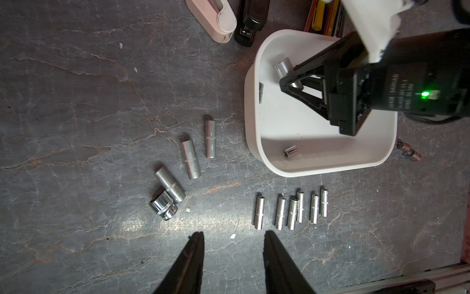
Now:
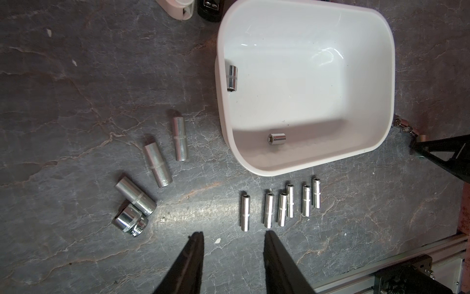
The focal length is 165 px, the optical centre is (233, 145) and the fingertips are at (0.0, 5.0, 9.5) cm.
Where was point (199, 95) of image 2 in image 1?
[228, 104]
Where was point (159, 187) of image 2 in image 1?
[189, 178]
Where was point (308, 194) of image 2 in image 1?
[316, 202]
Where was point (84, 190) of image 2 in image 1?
[128, 174]
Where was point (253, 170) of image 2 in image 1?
[273, 169]
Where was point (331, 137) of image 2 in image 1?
[340, 152]
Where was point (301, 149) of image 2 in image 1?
[313, 159]
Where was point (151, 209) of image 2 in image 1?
[181, 197]
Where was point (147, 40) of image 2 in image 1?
[193, 56]
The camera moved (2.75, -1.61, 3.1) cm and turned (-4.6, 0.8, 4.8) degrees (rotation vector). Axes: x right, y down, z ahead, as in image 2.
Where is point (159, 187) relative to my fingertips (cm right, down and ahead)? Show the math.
Match in image 1: (189, 178)
Lens distortion: small
With the camera's turn undone = (189, 178) rotated by (4.6, -0.8, -4.8) degrees = (189, 168)
Disparity in x = 189 - 159 = 30 px
Pixels from centre = 189 - 233 = -44 px
Depth = (focal length * move right - pixels from centre * move ahead) / disparity = (165 * 2.75 - (-44) * 3.1) / 30 = (453.75 - (-136.4)) / 30 = 590.15 / 30 = 19.7 cm
Right of the camera ≈ -8.8 cm
Down from the camera ≈ 4.6 cm
Offset = (right, down, depth) - fingertips = (-8.8, 4.6, 19.7) - (0.0, 5.0, 9.5) = (-8.8, -0.4, 10.2) cm
Is that point where the fingertips would close? no
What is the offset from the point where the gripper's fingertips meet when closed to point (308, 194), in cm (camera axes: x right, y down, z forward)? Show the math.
Match in image 1: (316, 202)
Lens distortion: small
With the camera's turn undone = (316, 202) rotated by (4.6, -0.8, -4.8) degrees = (315, 180)
Disparity in y = 180 - 194 = -14 px
Pixels from centre = 180 - 145 = 35 px
Depth = (focal length * move down - pixels from centre * move ahead) / disparity = (165 * (-1.61) - 35 * 3.1) / (-14) = (-265.65 - 108.5) / (-14) = -374.15 / (-14) = 26.7 cm
Right of the camera ≈ 12.1 cm
Down from the camera ≈ 7.3 cm
Offset = (right, down, depth) - fingertips = (12.1, 7.3, 26.7) - (0.0, 5.0, 9.5) = (12.1, 2.3, 17.2) cm
Is that point where the fingertips would close? no
